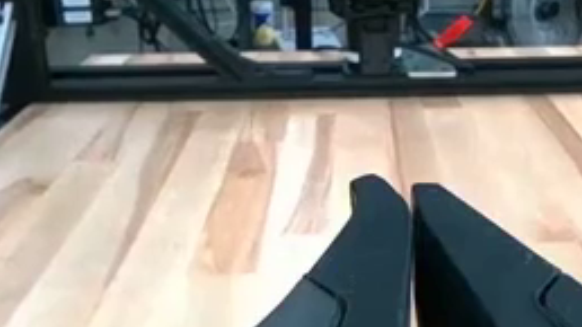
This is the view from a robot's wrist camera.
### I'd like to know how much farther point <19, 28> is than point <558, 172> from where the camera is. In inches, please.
7.2 inches

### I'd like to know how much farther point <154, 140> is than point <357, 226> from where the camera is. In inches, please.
22.8 inches

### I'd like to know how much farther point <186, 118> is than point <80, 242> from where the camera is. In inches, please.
8.3 inches

